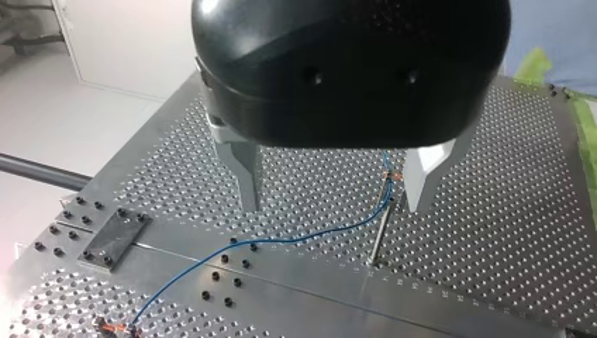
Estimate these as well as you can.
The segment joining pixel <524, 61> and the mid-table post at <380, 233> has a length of 73 cm.
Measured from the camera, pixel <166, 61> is 184 cm away.
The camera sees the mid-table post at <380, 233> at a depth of 57 cm.
